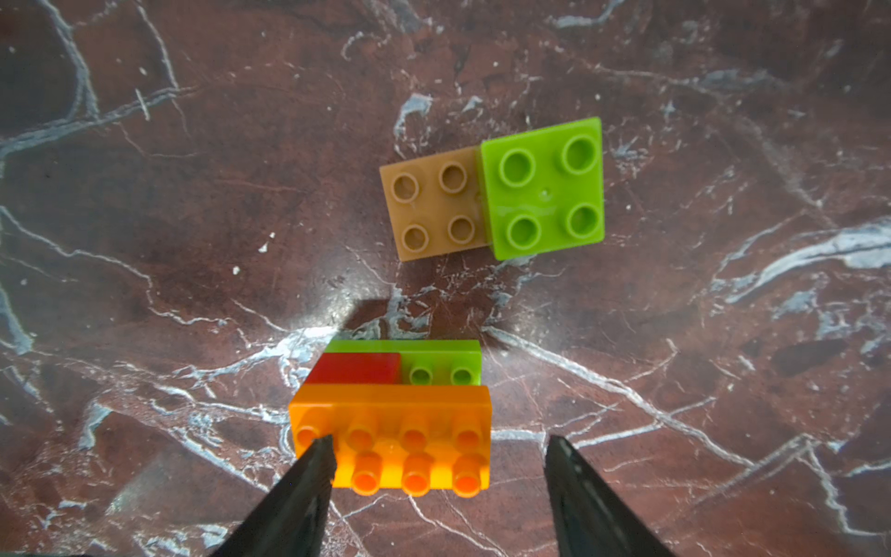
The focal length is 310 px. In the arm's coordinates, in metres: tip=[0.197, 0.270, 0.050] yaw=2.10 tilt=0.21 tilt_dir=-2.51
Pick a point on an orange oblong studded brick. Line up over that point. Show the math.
Orange oblong studded brick: pixel (413, 436)
Going straight down, the gripper lands at: (440, 442)
Gap right in the picture ≈ -0.009 m
Gap up in the picture ≈ 0.002 m
Picture right, in the arm's axes = (cos(yaw), sin(yaw)) = (cos(2.10), sin(2.10)) = (-0.505, 0.863)
Picture up, in the arm's axes = (-sin(yaw), cos(yaw)) = (-0.863, -0.505)
Move = gap right × picture right + gap up × picture up = -0.009 × (-0.505, 0.863) + 0.002 × (-0.863, -0.505) = (0.003, -0.009) m
Goal = tip + move = (0.197, 0.270) + (0.003, -0.009) = (0.200, 0.261) m
Length of the move = √(0.003² + (-0.009)²) = 0.009 m
Lined up before the move (within 0.02 m)? 0.009 < 0.02, so yes
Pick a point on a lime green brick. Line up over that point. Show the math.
Lime green brick: pixel (543, 167)
Going straight down, the gripper lands at: (440, 442)
Gap right in the picture ≈ 0.027 m
Gap up in the picture ≈ 0.078 m
Picture right, in the arm's axes = (cos(yaw), sin(yaw)) = (cos(2.10), sin(2.10)) = (-0.505, 0.863)
Picture up, in the arm's axes = (-sin(yaw), cos(yaw)) = (-0.863, -0.505)
Move = gap right × picture right + gap up × picture up = 0.027 × (-0.505, 0.863) + 0.078 × (-0.863, -0.505) = (-0.081, -0.016) m
Goal = tip + move = (0.197, 0.270) + (-0.081, -0.016) = (0.116, 0.254) m
Length of the move = √((-0.081)² + (-0.016)²) = 0.083 m
Lined up before the move (within 0.02 m)? 0.083 ≥ 0.02, so no
